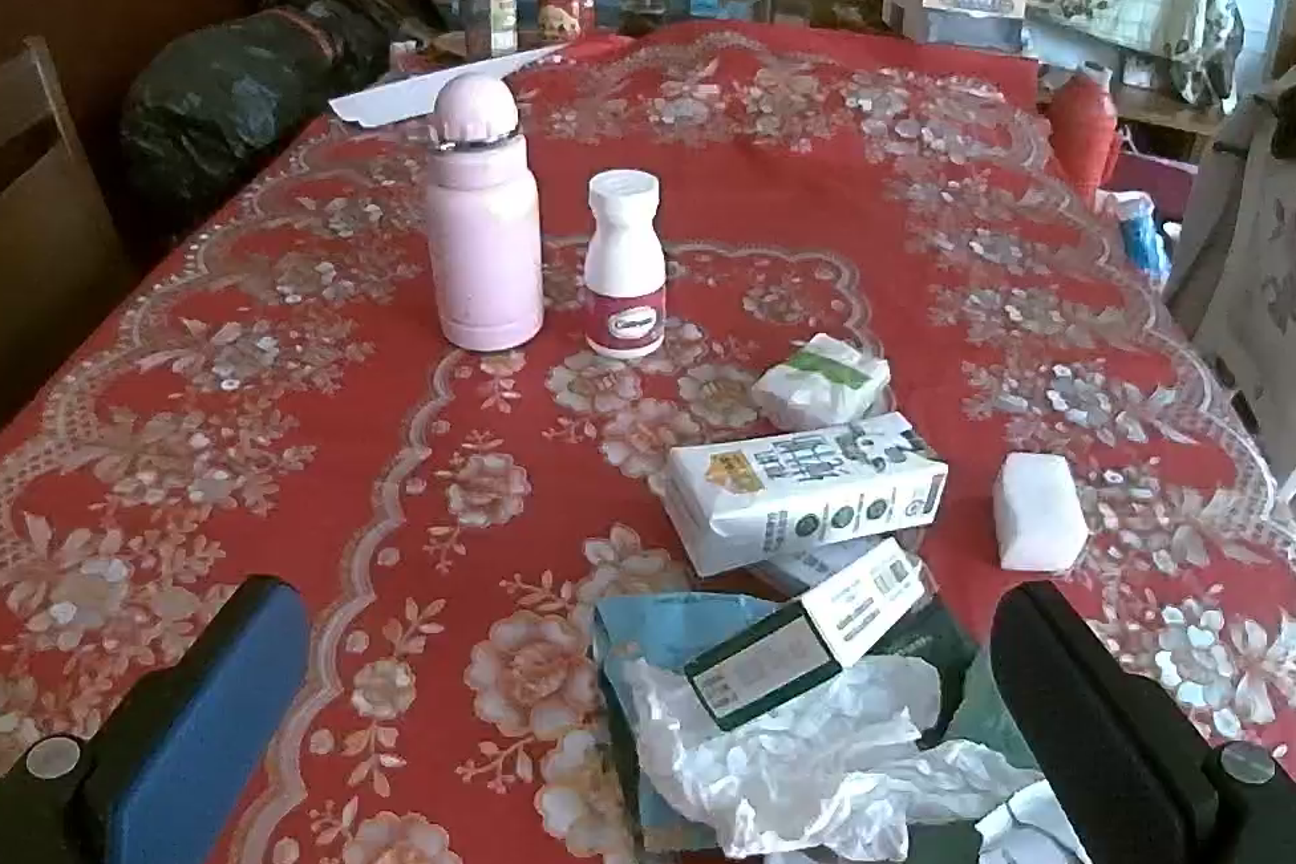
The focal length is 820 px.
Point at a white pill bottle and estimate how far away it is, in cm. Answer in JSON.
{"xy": [626, 283], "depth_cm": 47.0}
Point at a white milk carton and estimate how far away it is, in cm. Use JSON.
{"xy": [802, 491], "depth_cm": 32.7}
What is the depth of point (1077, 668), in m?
0.085
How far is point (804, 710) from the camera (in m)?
0.263
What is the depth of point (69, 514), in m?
0.370
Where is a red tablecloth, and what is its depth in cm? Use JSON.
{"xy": [264, 455], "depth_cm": 41.8}
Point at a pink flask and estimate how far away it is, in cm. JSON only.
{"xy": [484, 223], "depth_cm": 45.1}
